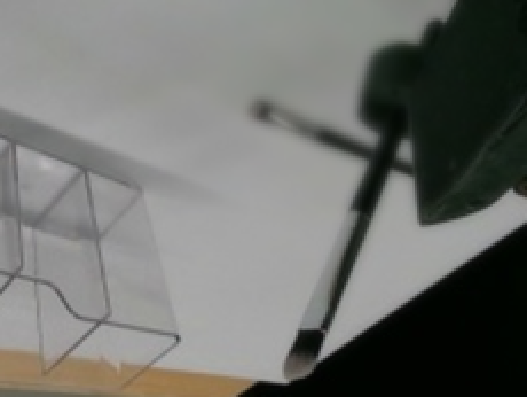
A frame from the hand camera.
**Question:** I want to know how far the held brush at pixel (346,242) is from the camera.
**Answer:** 16.3 cm

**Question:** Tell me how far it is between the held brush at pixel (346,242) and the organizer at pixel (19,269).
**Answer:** 14.4 cm

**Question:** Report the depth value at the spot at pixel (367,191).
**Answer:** 17.5 cm

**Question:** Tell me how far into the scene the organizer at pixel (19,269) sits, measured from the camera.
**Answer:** 23.5 cm

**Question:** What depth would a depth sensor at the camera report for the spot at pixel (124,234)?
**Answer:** 30.5 cm

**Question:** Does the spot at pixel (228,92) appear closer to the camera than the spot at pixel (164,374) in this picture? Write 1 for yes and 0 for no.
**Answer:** 1

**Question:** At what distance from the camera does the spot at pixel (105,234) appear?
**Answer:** 29.4 cm

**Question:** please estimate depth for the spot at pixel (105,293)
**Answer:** 26.5 cm

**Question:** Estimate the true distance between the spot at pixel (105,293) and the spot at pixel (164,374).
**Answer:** 34.7 cm

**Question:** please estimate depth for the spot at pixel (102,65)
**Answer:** 27.5 cm

